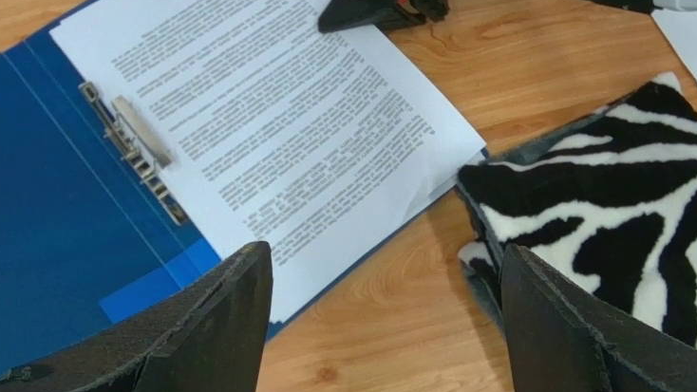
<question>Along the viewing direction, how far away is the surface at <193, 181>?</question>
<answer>Approx. 48.8 cm</answer>
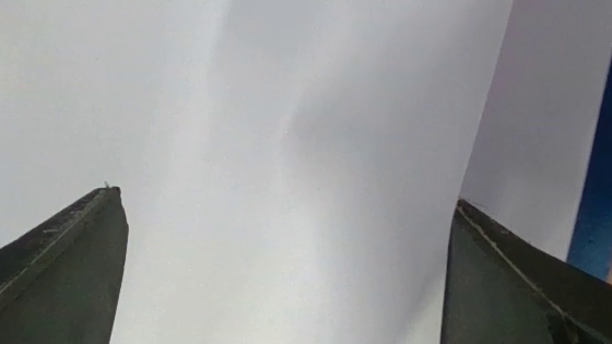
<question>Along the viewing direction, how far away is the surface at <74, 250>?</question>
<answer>Approx. 11.2 cm</answer>
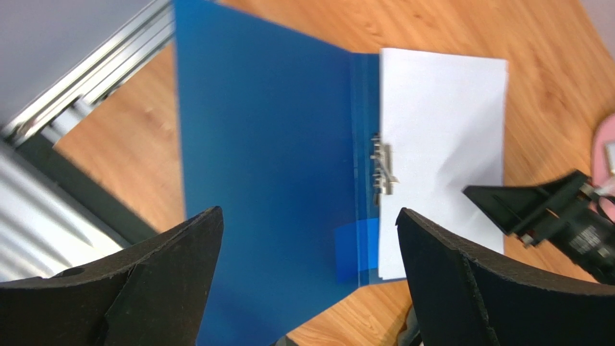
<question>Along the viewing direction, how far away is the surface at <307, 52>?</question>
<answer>Approx. 38.9 cm</answer>
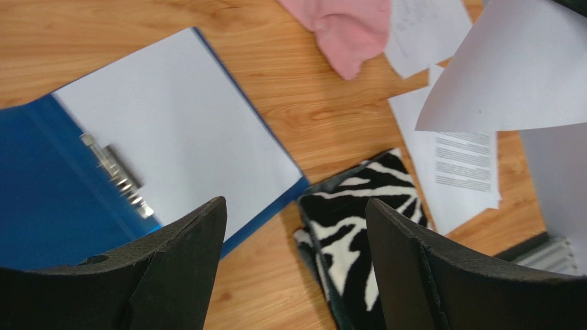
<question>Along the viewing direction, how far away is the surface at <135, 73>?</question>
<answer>Approx. 42.8 cm</answer>
